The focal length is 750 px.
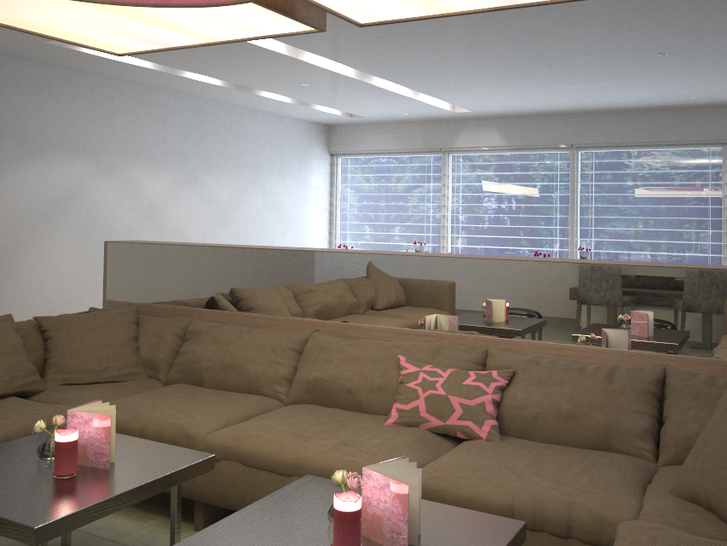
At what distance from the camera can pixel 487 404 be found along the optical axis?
107 inches

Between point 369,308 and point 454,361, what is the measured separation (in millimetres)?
598

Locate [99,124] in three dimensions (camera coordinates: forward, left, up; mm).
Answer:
(7257, 2582, 1441)

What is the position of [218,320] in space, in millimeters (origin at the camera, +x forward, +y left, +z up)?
(3812, 725, -234)

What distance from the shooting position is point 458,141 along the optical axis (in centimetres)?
998

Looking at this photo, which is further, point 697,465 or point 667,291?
point 667,291

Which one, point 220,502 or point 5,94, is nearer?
point 220,502

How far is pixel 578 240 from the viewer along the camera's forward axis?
9.47 metres

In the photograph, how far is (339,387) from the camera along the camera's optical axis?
3038 mm

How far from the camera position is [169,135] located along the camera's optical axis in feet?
26.6

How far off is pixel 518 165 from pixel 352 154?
97.5 inches

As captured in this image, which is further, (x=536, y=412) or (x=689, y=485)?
(x=536, y=412)

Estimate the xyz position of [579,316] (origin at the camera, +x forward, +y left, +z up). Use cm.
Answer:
(294, -84, -16)

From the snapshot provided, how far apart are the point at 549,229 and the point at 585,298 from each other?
6.91 meters

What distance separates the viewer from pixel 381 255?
3348 mm

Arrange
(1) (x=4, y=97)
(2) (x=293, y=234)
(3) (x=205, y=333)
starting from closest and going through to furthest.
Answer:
1. (3) (x=205, y=333)
2. (1) (x=4, y=97)
3. (2) (x=293, y=234)

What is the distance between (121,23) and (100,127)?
4.73m

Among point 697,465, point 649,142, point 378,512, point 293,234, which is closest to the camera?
point 378,512

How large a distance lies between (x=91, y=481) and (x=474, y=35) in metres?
4.21

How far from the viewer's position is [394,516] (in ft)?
5.83

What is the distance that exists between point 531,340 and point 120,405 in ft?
5.45

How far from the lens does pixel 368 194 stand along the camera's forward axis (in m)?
10.9

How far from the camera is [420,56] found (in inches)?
240
